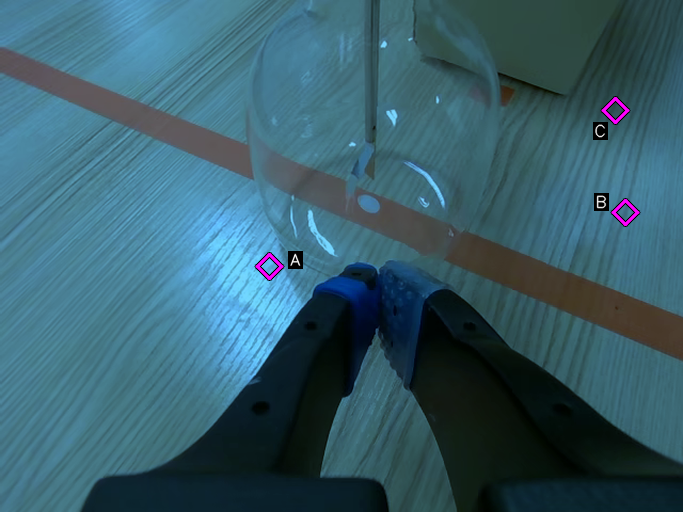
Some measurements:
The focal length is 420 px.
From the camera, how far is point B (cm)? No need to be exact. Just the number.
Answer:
20
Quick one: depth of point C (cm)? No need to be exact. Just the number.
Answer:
24
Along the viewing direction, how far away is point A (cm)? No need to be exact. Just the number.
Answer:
19
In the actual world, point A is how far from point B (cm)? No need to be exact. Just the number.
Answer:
17
